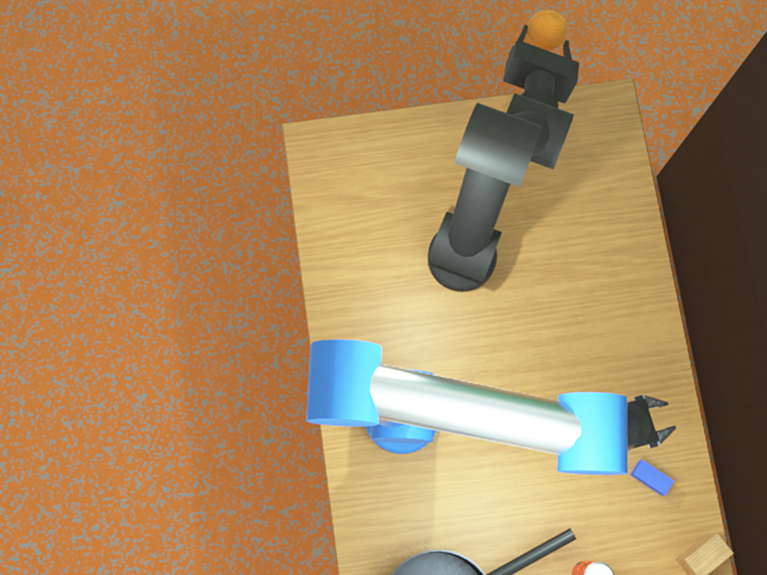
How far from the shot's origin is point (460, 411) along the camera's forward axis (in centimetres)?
165.6

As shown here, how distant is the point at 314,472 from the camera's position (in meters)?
2.795

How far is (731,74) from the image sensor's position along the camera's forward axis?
3038 millimetres

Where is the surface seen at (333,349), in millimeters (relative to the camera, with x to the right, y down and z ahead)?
(-74, 92, 1635)

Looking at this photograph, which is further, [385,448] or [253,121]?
[253,121]

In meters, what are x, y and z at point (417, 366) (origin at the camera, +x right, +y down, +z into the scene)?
(0.065, 0.151, 2.100)

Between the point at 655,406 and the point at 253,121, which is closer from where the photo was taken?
the point at 655,406

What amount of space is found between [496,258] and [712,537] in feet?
2.104

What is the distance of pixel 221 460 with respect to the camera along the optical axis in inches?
110.27

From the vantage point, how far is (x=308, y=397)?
165.6 cm

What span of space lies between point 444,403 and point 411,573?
0.501 m

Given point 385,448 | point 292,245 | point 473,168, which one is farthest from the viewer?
point 292,245

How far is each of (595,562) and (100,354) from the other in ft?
4.904

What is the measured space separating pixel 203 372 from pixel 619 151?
4.085ft

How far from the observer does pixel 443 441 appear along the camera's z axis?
206.9cm

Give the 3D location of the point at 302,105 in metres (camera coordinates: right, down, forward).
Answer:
(-0.221, -0.498, 3.015)

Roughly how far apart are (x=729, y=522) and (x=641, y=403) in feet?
3.589

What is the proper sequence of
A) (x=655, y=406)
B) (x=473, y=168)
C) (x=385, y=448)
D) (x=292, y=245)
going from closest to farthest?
(x=473, y=168) → (x=655, y=406) → (x=385, y=448) → (x=292, y=245)

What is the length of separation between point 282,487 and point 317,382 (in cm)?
121.6

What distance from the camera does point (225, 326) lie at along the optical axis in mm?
2878

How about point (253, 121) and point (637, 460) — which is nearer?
point (637, 460)

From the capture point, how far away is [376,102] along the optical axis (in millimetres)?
3018

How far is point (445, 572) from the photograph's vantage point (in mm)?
2012
